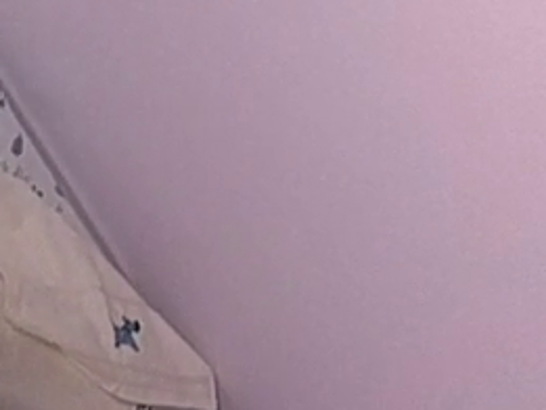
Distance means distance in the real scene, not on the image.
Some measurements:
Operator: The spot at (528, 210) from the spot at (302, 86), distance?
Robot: Approximately 20.5 cm.
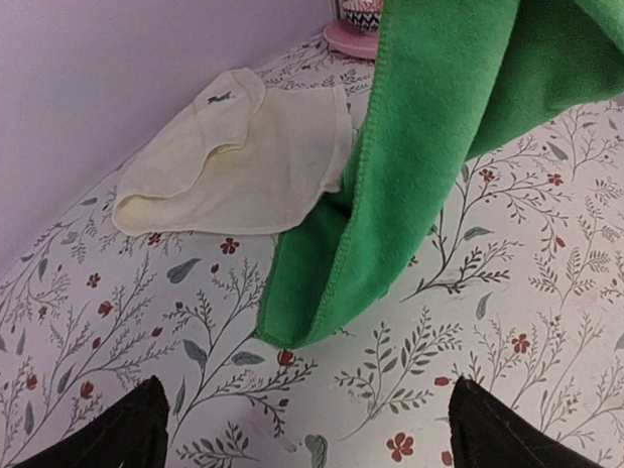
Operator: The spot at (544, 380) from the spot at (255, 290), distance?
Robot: Approximately 21.6 cm.
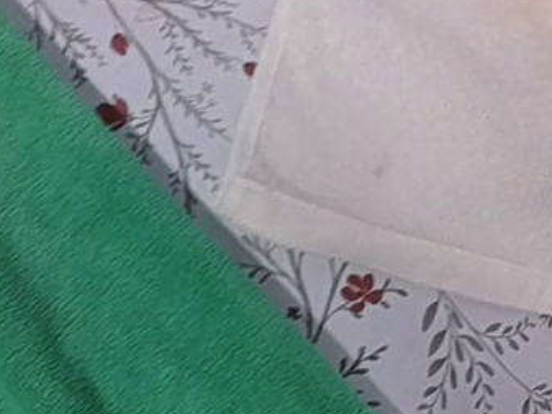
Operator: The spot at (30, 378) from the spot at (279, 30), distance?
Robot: Approximately 13.4 cm.
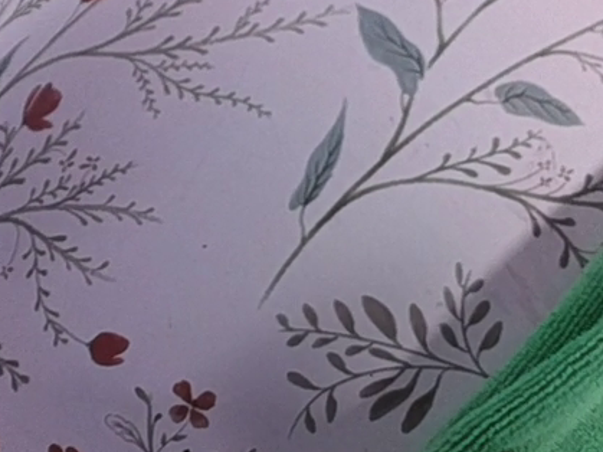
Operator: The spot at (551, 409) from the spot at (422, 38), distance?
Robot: Approximately 9.3 cm.
